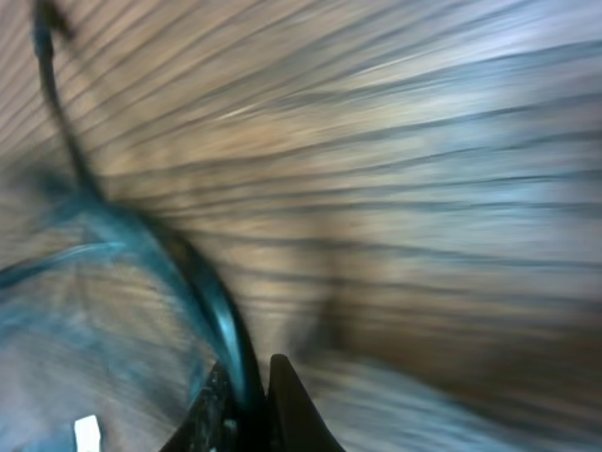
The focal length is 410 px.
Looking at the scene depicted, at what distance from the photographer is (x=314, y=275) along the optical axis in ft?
0.346

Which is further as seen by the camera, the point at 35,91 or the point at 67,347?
the point at 67,347

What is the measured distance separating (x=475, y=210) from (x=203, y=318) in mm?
89

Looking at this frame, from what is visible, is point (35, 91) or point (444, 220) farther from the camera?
point (35, 91)

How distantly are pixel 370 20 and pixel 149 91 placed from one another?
0.076 m

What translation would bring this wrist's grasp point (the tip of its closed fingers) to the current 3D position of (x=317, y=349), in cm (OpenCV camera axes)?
(1.3, -0.2, 1.4)

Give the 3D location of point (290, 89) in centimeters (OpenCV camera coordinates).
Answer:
(-0.3, -3.3, 9.9)

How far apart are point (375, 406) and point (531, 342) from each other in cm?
4.0

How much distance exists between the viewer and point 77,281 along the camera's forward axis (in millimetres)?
177

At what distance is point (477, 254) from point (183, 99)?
0.090m

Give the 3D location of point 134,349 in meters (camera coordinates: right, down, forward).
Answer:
(-0.068, 0.050, 0.160)

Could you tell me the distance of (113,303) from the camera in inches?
6.40

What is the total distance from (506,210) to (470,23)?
0.114 feet

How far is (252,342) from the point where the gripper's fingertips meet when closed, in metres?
0.028

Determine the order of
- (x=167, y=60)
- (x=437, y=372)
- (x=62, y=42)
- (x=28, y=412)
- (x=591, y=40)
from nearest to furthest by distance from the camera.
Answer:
(x=591, y=40)
(x=437, y=372)
(x=167, y=60)
(x=62, y=42)
(x=28, y=412)

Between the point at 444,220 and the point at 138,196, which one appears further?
the point at 138,196

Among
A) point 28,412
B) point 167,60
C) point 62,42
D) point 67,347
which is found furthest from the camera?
point 28,412

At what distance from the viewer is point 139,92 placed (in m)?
0.130

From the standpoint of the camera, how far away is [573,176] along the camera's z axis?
72 millimetres

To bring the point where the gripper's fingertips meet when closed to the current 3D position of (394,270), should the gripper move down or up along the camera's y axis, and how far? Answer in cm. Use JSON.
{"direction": "up", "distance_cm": 2.5}

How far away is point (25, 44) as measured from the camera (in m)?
0.166

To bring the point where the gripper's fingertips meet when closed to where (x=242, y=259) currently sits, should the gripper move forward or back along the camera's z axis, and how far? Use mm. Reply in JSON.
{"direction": "forward", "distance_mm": 24}

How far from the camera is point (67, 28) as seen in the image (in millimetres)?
147

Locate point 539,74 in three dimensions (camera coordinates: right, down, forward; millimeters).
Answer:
(40, -26, 72)

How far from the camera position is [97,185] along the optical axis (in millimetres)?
154

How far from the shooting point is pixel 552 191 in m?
0.074
